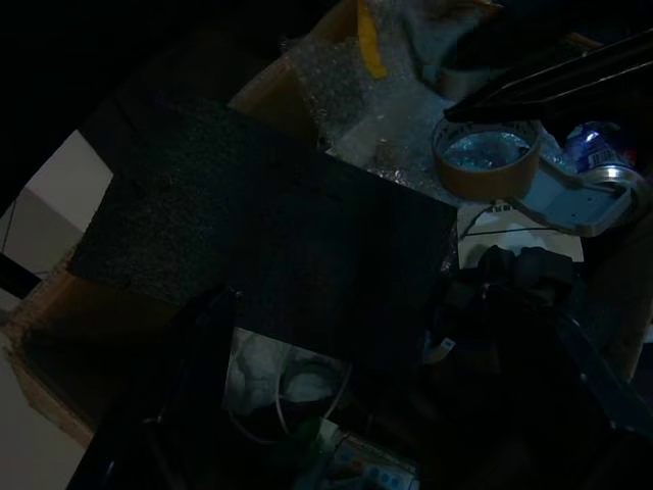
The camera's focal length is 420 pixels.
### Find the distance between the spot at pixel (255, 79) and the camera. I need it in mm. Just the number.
308

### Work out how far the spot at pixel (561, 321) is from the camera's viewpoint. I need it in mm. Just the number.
81

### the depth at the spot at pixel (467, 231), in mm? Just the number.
324

